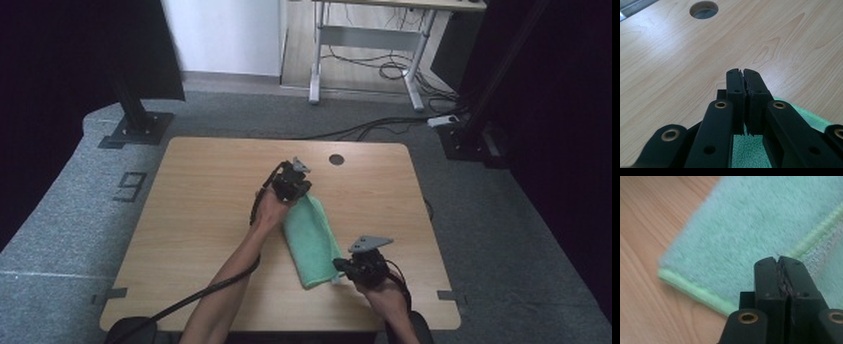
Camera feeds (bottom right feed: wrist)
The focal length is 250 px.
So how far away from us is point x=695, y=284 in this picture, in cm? 16.3 centimeters.
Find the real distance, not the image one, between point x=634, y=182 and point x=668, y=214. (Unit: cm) 5.5 centimeters.
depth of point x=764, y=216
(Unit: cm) 18.3 centimeters.
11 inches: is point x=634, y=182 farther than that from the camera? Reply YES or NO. NO.
